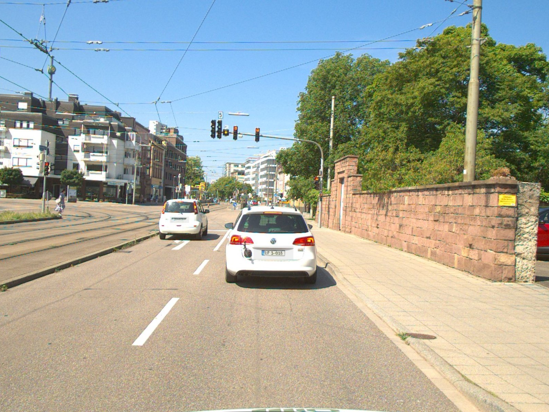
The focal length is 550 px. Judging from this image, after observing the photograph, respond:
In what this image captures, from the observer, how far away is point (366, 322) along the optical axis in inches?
289

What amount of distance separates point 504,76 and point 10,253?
102 feet

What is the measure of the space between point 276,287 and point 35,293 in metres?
4.17

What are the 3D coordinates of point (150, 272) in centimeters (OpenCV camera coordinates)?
(-272, 139, 1206)

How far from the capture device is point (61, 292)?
931 centimetres

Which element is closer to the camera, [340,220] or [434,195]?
[434,195]

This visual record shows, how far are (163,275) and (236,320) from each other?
4.80 meters

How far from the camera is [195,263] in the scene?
14113 millimetres

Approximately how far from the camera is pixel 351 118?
46.2 m

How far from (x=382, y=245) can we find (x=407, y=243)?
2.21 m

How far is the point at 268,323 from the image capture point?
700 centimetres

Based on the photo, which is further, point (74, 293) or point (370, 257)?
point (370, 257)

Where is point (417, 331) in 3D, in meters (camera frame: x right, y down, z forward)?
(1.75, 1.46, 6.82)

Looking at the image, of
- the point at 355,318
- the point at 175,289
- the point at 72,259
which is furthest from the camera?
the point at 72,259

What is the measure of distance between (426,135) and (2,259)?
2605cm

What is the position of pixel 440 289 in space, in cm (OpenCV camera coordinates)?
(302, 145, 1012)

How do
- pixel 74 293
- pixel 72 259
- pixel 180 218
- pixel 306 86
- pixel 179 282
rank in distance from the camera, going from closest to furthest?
pixel 74 293 → pixel 179 282 → pixel 72 259 → pixel 180 218 → pixel 306 86

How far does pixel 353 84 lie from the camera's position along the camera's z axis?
4536cm

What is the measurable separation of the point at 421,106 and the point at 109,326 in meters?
27.8

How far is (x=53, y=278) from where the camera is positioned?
11022mm

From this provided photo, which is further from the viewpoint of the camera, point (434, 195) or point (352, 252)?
point (352, 252)

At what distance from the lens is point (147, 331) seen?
663 cm

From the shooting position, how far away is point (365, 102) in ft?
143
